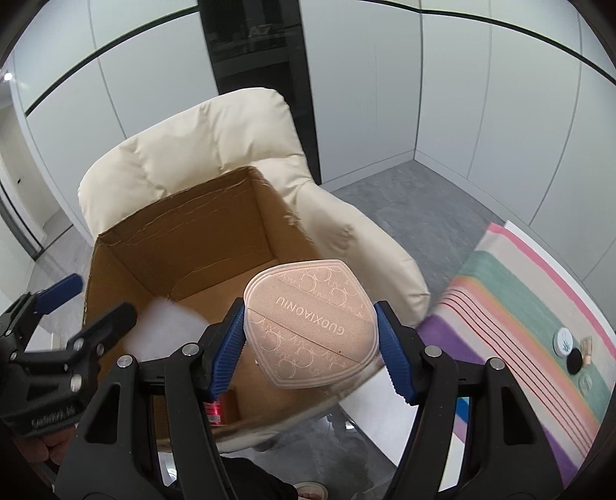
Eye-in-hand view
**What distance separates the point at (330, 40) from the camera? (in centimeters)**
71.4 centimeters

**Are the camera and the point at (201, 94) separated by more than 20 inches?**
yes

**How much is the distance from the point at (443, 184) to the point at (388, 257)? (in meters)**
1.221 meters

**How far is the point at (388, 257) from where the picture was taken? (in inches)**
12.7 inches

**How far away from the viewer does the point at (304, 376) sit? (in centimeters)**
9.5 centimeters

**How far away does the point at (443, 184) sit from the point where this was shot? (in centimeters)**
124.7 centimeters

